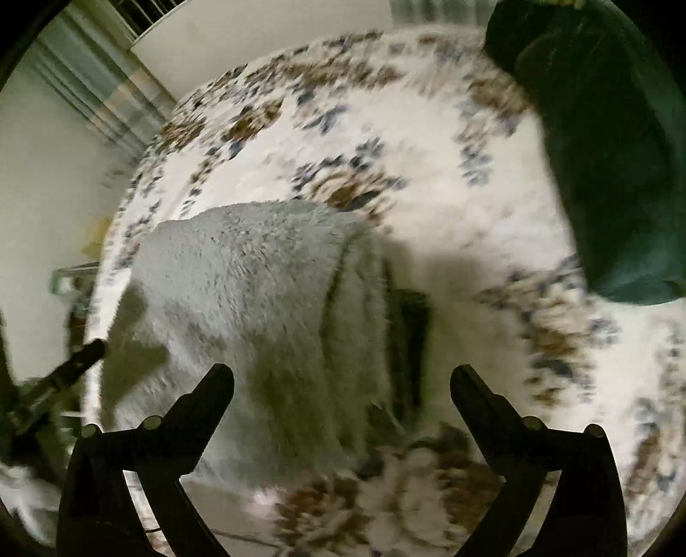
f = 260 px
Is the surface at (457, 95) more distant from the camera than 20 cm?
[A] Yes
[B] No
[A]
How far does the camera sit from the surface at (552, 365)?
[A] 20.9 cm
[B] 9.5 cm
[A]
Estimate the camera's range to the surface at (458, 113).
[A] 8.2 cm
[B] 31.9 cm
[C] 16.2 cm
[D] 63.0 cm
[B]
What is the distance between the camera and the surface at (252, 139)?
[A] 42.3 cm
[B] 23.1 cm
[A]
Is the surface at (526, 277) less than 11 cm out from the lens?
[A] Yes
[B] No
[B]
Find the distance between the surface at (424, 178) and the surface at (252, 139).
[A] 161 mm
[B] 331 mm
[B]
